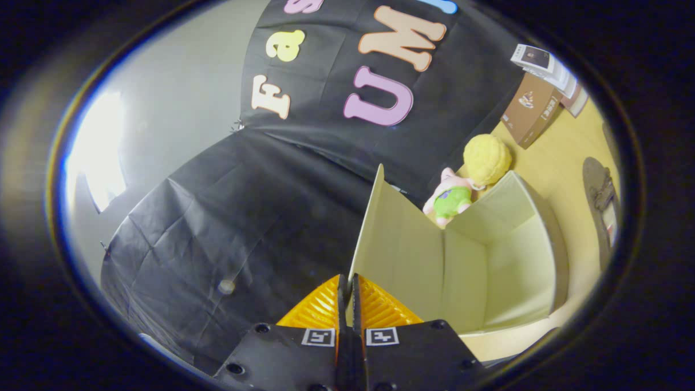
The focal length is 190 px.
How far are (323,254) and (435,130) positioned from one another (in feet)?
2.667

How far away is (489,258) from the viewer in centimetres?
33.7

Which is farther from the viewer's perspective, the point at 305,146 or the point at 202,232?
the point at 305,146

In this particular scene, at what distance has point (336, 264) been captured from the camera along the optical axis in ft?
2.125

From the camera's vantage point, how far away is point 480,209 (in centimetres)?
30.2

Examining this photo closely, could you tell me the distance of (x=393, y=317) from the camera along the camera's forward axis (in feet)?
0.265

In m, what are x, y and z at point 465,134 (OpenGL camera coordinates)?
(0.562, 0.346, -0.729)

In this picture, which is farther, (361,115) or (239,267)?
(361,115)

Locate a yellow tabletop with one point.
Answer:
(558,157)

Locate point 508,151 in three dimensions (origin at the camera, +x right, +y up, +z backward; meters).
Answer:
(0.450, 0.151, -0.371)

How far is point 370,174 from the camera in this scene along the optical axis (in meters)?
1.070

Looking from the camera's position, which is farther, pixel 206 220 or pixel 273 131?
pixel 273 131

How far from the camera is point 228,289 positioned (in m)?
0.449

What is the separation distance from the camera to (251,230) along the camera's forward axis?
638mm

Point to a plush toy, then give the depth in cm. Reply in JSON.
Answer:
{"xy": [455, 200], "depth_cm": 51.8}

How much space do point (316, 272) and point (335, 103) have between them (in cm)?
91.1

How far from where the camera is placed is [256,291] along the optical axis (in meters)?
0.482

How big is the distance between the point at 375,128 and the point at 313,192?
487 mm

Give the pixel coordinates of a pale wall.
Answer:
(180, 105)

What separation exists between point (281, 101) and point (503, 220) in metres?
1.226

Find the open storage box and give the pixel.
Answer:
(518, 260)
